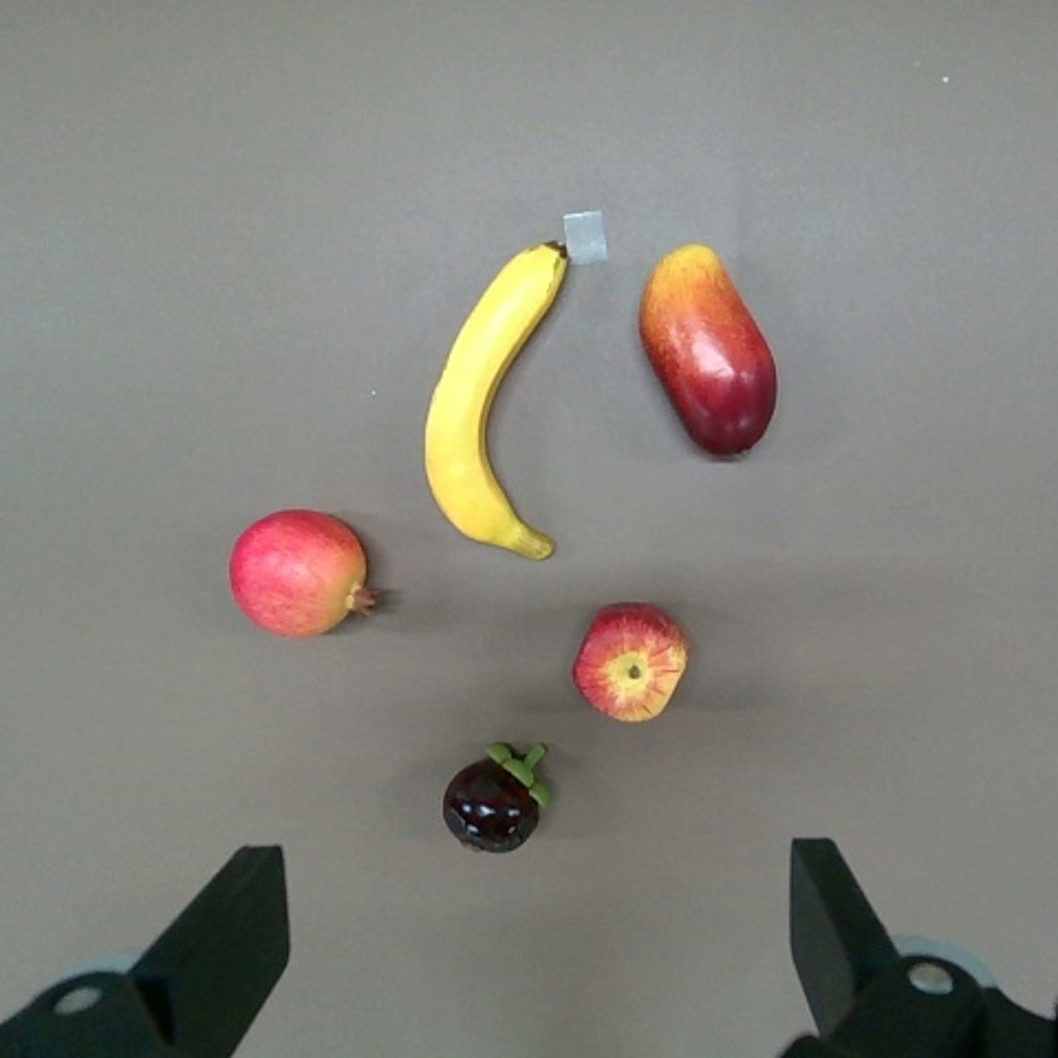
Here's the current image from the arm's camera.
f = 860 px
Q: Judging by the image, which way, down or up, should the banana seen at (519, 296) go to reach the red apple seen at (631, 660)?
A: Down
Q: if the fingers only open to 1.1 in, is the red apple seen at (631, 660) narrow enough for them?
A: Nope
